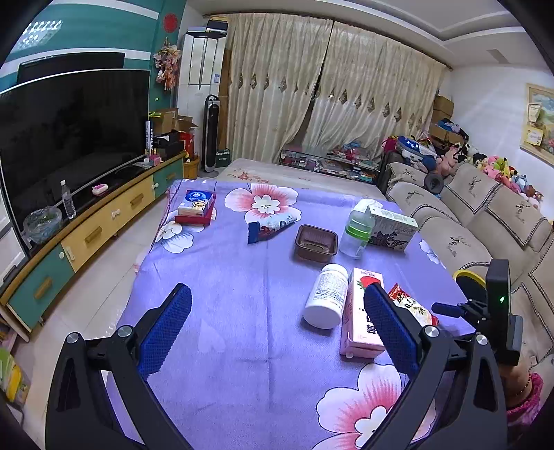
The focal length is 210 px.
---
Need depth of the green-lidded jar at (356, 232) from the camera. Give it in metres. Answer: 0.34 m.
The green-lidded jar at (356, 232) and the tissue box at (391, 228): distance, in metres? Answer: 0.10 m.
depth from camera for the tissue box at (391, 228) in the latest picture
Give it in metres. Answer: 0.38 m.
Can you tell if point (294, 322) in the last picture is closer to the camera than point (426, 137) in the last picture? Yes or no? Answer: Yes.
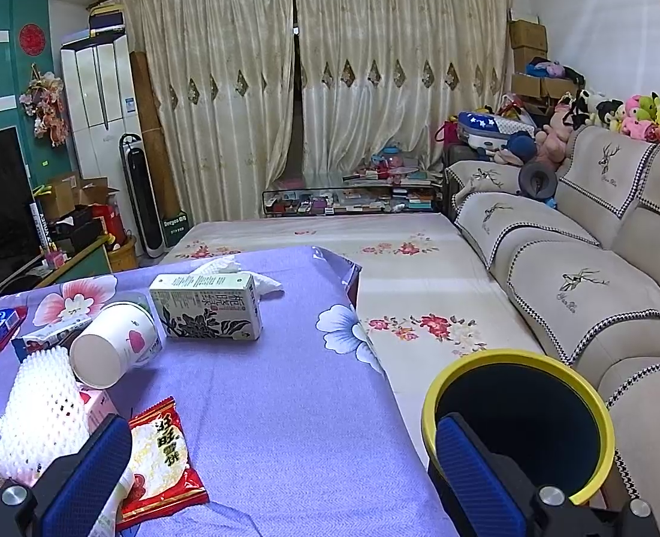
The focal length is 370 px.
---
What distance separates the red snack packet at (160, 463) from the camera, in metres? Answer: 0.24 m.
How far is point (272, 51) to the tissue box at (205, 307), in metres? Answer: 2.68 m.
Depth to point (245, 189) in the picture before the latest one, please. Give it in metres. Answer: 0.49 m.
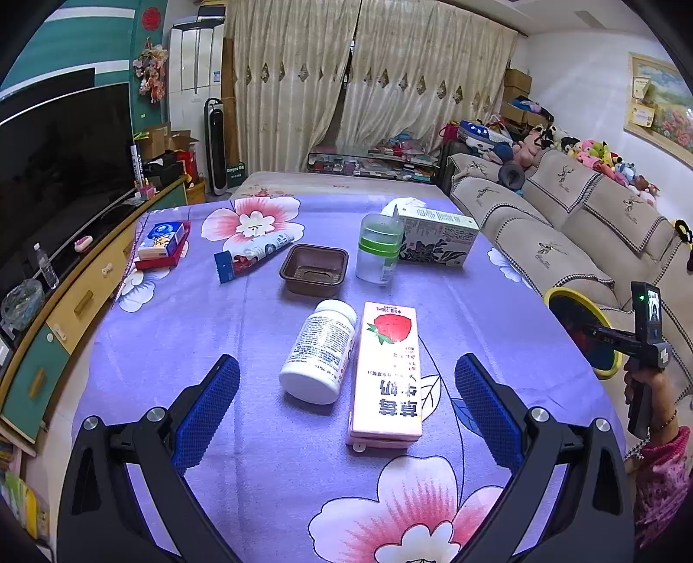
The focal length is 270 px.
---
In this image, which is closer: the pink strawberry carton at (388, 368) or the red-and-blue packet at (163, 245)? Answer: The pink strawberry carton.
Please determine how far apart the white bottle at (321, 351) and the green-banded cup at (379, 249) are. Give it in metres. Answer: 0.15 m.
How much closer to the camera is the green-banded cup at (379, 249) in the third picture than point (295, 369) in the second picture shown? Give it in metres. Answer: 0.06 m.
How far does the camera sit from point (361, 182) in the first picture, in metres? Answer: 2.41 m.
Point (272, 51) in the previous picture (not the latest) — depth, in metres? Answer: 2.44 m.
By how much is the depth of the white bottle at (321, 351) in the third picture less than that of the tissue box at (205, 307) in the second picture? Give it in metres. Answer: 0.19 m.
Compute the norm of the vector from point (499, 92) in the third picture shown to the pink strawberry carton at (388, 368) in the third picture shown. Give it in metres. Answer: 3.25 m.
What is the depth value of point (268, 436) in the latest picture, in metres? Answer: 0.17 m.
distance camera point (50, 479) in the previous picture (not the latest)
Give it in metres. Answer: 0.06 m.
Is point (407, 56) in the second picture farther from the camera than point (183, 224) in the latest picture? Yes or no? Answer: Yes.
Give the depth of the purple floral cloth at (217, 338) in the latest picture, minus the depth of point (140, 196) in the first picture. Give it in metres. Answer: -1.19 m.
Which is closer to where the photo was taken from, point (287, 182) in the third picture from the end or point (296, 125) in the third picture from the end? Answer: Point (287, 182) in the third picture from the end.
